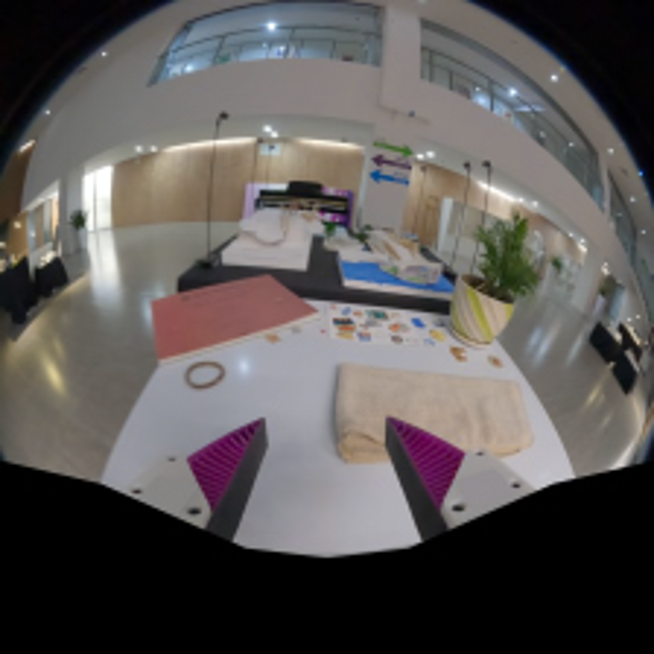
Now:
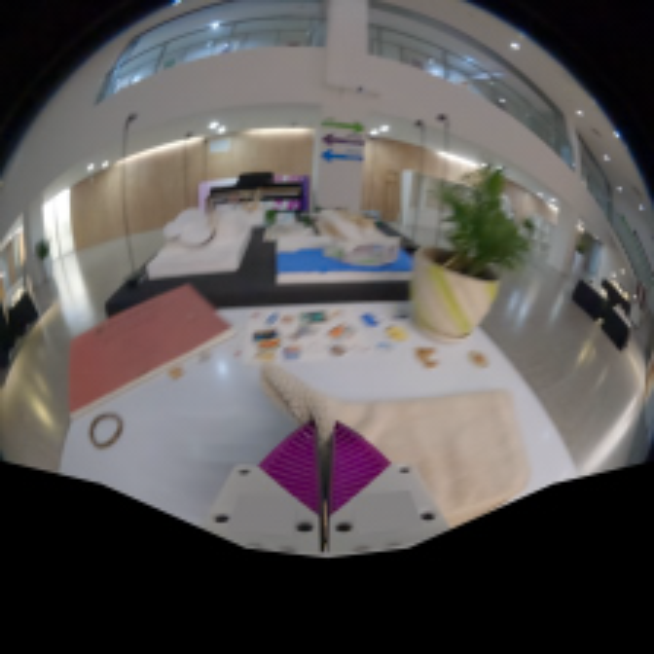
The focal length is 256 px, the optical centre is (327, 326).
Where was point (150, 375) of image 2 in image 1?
[250, 336]
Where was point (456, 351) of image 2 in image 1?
[480, 354]
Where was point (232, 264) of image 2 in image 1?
[302, 264]
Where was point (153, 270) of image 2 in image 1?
[226, 257]
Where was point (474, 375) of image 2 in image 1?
[493, 370]
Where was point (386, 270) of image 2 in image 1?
[430, 288]
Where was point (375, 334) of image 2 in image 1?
[422, 333]
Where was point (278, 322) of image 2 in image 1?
[351, 314]
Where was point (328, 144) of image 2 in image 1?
[377, 164]
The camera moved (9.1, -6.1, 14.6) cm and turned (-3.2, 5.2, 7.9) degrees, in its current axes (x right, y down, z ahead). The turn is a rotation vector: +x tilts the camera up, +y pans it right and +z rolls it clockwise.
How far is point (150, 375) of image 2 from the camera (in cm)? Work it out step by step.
Same point in image 1: (250, 336)
Lens distortion: too large to triangulate
Depth ≈ 33.6 cm
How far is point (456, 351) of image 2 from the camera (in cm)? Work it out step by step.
Same point in image 1: (480, 354)
Lens distortion: too large to triangulate
Depth ≈ 44.7 cm
